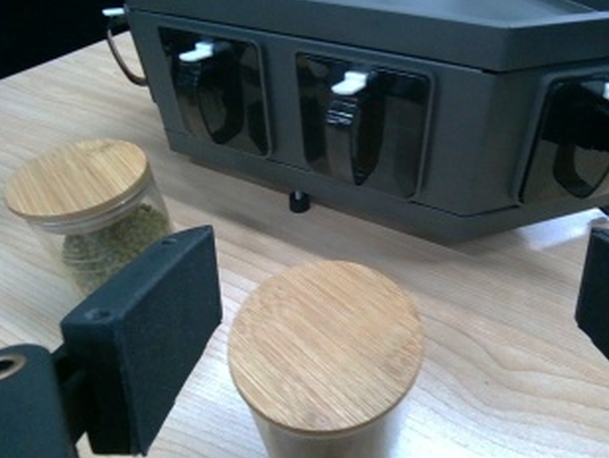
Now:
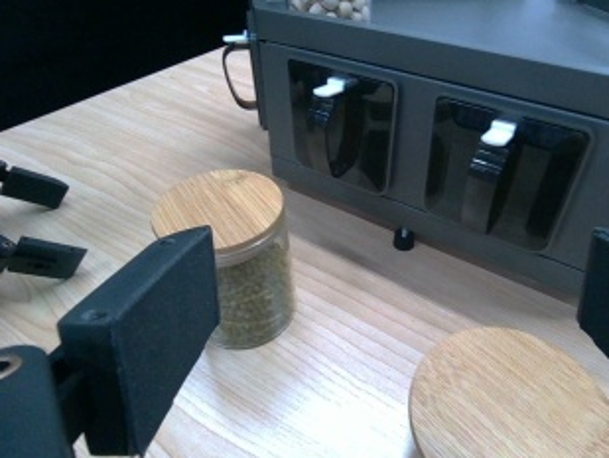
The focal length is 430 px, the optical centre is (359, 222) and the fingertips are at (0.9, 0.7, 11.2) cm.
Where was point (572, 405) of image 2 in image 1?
[383, 321]
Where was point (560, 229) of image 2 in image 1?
[425, 175]
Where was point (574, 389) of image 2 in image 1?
[388, 307]
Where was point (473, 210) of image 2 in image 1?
[337, 160]
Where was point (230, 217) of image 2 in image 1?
[88, 183]
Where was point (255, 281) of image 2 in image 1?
[133, 248]
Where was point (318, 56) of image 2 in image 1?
[184, 21]
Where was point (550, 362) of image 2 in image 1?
[371, 286]
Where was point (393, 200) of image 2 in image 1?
[278, 162]
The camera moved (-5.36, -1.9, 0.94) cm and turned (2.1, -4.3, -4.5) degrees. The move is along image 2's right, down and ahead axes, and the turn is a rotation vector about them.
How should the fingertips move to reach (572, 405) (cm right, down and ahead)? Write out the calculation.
Same point in image 1: (383, 321)
Lens distortion: small
Without the rotation = (383, 321) rotated by (-2.1, 4.3, 4.5) degrees = (407, 341)
Disparity in x = 407 − 572 = -165 px
Pixels from centre = 407 − 359 = 48 px
Depth = (focal length × move right − pixels from centre × move ahead) / disparity = (430 × (-5.36) − 48 × 0.94) / (-165) = (-2304.8 − 45.12) / (-165) = -2349.92 / (-165) = 14.2 cm
Right of the camera = (x − centre x) × depth / focal length = (572 − 359) × 14.2 / 430 = 7.0 cm
Down from the camera = (y − centre y) × depth / focal length = (405 − 222) × 14.2 / 430 = 6.0 cm
From the fingertips = (right, down, depth) − fingertips = (7.0, 6.0, 14.2) − (0.9, 0.7, 11.2) = (6.1, 5.3, 3.0) cm
Between the fingers? no
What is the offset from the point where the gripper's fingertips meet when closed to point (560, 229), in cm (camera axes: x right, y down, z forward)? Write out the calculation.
Same point in image 1: (425, 175)
Lens distortion: small
Without the rotation = (425, 175) rotated by (-2.1, 4.3, 4.5) degrees = (461, 197)
Disparity in x = 461 − 560 = -99 px
Pixels from centre = 461 − 359 = 102 px
Depth = (focal length × move right − pixels from centre × move ahead) / disparity = (430 × (-5.36) − 102 × 0.94) / (-99) = (-2304.8 − 95.88) / (-99) = -2400.68 / (-99) = 24.2 cm
Right of the camera = (x − centre x) × depth / focal length = (560 − 359) × 24.2 / 430 = 11.3 cm
Down from the camera = (y − centre y) × depth / focal length = (229 − 222) × 24.2 / 430 = 0.4 cm
From the fingertips = (right, down, depth) − fingertips = (11.3, 0.4, 24.2) − (0.9, 0.7, 11.2) = (10.4, -0.3, 13.0) cm
Between the fingers? no
